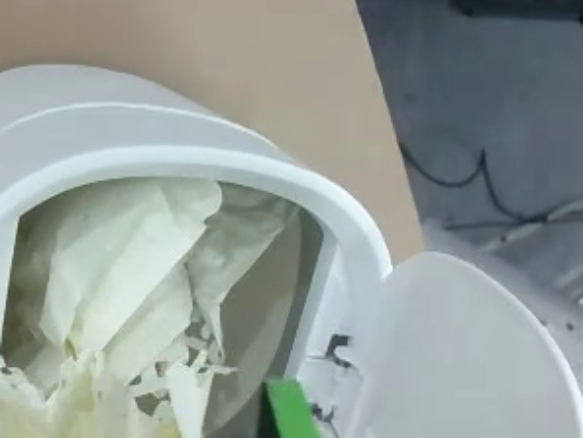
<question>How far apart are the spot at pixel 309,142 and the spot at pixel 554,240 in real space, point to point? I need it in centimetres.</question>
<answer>173.3</answer>
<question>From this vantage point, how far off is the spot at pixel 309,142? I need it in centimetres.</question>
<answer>33.3</answer>
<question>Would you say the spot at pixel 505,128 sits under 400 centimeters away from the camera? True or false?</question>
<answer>True.</answer>
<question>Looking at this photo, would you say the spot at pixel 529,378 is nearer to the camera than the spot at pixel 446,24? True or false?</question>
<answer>True.</answer>
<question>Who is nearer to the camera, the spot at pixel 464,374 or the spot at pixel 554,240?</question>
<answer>spot at pixel 464,374</answer>
